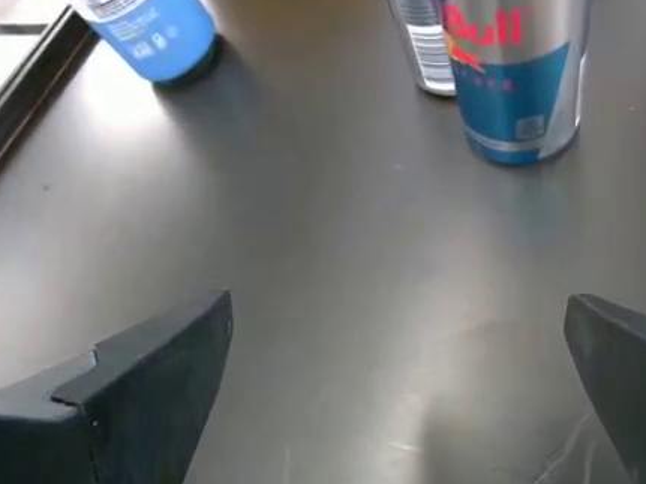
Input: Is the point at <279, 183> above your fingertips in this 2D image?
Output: Yes.
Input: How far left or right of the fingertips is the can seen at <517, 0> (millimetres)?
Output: Probably 39 mm right.
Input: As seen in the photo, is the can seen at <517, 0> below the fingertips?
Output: No.
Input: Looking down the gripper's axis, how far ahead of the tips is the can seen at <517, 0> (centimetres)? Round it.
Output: 7 cm forward.
